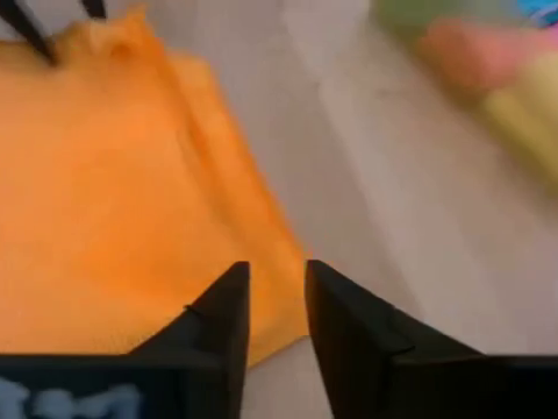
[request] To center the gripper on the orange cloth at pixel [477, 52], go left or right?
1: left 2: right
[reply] 2
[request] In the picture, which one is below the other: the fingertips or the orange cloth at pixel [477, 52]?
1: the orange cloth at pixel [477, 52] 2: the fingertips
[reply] 2
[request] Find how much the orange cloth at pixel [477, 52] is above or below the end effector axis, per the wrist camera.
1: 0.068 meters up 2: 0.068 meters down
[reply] 1
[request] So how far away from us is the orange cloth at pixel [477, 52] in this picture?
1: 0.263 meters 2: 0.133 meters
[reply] 1
